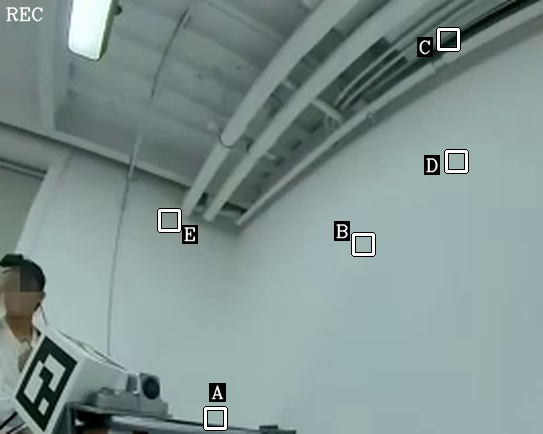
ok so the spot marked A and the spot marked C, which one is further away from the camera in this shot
the spot marked A
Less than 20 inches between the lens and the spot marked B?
no
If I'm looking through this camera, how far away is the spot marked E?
~99.5 inches
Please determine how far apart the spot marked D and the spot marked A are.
~83.2 inches
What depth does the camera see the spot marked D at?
~36.0 inches
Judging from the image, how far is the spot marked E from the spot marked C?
~85.8 inches
